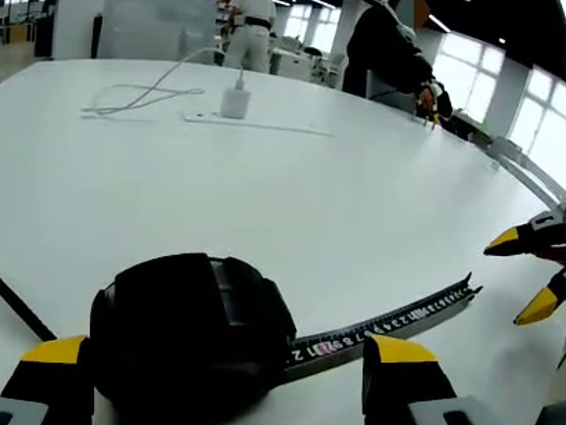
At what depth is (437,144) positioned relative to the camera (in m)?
1.000

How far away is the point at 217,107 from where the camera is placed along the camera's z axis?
1.749ft

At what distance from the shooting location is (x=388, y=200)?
0.408 m

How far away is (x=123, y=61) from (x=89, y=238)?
2.776ft

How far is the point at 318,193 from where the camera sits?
0.358 meters

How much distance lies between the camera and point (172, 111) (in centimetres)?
45.7

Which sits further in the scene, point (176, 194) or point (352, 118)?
point (352, 118)

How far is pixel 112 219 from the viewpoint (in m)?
0.214

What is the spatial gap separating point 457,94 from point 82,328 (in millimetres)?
6171

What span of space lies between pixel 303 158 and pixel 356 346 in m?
0.309

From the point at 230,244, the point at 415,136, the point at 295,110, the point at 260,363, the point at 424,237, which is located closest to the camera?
the point at 260,363

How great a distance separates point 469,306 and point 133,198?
14.29 inches

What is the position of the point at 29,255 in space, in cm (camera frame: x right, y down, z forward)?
(-18.2, 3.3, 15.3)

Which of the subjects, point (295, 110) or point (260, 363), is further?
point (295, 110)

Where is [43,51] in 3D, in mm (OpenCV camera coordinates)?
(-3692, -2607, 2956)

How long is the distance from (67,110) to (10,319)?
39.4 centimetres

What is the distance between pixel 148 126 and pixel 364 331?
378 mm

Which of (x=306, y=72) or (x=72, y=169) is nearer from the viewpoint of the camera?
(x=72, y=169)

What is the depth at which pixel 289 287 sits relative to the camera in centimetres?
21.8

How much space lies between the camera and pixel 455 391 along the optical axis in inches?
6.72

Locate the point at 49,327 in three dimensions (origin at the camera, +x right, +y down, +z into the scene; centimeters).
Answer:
(-13.5, 7.1, 12.3)

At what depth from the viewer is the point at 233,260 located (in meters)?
0.109

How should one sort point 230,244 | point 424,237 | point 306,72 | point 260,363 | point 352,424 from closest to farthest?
point 260,363 → point 352,424 → point 230,244 → point 424,237 → point 306,72
